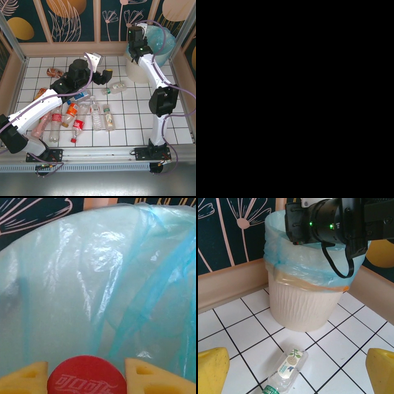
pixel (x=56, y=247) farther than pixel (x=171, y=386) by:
9.8 cm
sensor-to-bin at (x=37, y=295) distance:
17.8 cm
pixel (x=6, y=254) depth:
14.4 cm
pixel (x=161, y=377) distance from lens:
7.8 cm
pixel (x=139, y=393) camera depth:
6.9 cm
